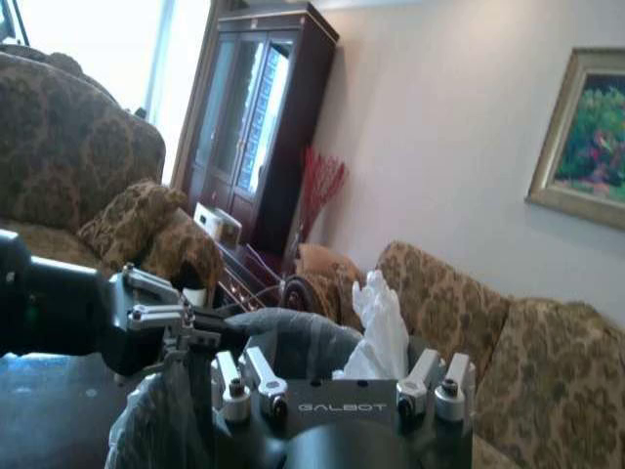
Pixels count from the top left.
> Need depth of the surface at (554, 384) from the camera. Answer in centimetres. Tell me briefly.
Depth: 139 centimetres.
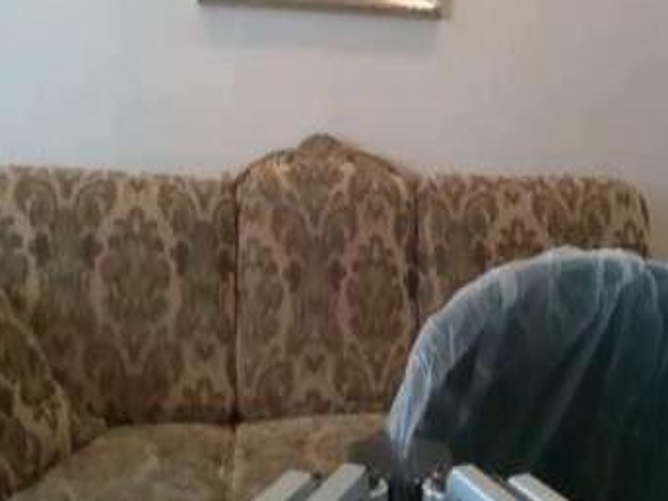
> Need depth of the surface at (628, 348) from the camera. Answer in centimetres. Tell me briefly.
Depth: 32 centimetres.
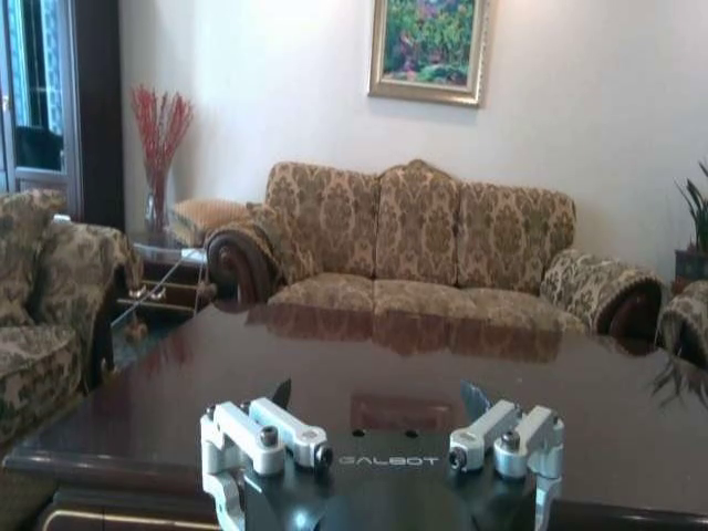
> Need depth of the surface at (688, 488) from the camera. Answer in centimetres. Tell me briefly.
Depth: 64 centimetres.
